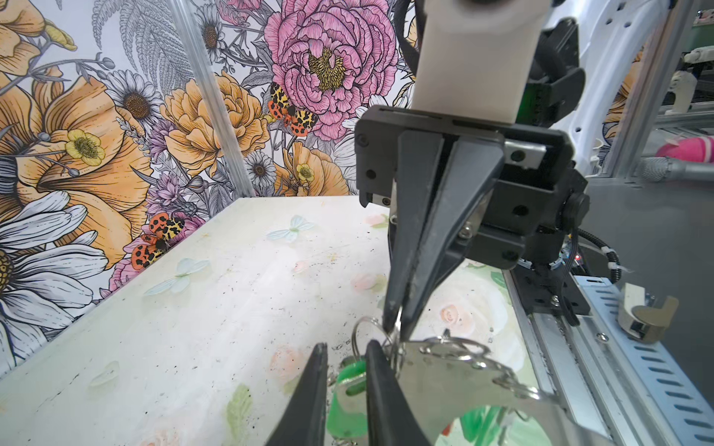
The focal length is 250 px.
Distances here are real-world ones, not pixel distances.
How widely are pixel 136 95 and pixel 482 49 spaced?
0.744m

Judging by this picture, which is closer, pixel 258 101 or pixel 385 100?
pixel 385 100

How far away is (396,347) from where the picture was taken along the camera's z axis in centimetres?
8.5

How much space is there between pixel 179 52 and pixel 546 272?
935 millimetres

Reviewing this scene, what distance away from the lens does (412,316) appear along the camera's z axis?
0.265 ft

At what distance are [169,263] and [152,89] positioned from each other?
0.398m

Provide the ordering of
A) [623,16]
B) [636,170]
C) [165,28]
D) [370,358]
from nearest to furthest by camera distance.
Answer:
1. [370,358]
2. [623,16]
3. [636,170]
4. [165,28]

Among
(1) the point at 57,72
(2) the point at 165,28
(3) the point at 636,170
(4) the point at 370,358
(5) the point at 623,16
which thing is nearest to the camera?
(4) the point at 370,358

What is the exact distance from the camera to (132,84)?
1.859 ft

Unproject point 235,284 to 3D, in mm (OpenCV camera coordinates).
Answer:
(-209, 122, 465)

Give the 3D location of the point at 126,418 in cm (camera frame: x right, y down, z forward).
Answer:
(-25.9, 22.5, 29.4)

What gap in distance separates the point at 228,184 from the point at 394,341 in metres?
0.875

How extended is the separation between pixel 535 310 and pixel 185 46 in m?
0.952

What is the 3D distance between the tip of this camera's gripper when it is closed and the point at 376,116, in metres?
0.107

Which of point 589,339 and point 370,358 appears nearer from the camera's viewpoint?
point 370,358

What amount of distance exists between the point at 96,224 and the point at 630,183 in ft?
3.638

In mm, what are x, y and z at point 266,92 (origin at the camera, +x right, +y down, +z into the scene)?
(-232, -326, 718)

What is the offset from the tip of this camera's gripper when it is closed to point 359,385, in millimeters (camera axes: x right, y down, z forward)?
(5, 9, 0)

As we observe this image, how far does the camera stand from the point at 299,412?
0.210 feet

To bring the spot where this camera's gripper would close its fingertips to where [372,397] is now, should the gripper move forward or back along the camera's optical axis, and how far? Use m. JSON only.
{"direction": "back", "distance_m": 0.021}

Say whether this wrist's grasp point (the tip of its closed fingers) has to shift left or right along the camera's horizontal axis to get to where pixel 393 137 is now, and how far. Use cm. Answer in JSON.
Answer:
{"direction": "right", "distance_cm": 2.4}

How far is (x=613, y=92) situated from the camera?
0.294 m

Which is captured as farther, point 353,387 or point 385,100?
point 385,100

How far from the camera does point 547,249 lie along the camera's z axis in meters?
0.351

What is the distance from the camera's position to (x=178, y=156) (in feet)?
2.209

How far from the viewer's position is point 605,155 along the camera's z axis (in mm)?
557

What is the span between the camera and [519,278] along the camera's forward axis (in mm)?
360
